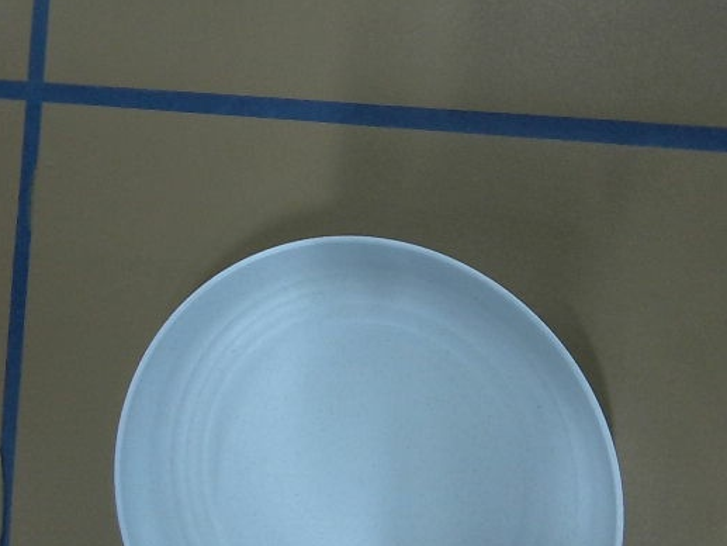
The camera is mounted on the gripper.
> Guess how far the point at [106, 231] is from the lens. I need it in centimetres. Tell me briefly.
In this image, the depth of the point at [106, 231] is roughly 34.3 cm.
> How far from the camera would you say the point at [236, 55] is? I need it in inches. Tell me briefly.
The depth of the point at [236, 55] is 12.7 in.
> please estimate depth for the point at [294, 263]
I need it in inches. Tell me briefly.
The depth of the point at [294, 263] is 11.8 in.
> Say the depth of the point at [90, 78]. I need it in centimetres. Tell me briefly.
The distance from the camera to the point at [90, 78] is 34.2 cm.
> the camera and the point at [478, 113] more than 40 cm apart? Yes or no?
No.
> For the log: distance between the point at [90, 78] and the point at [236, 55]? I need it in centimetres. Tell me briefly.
The Euclidean distance from the point at [90, 78] to the point at [236, 55] measures 8.1 cm.
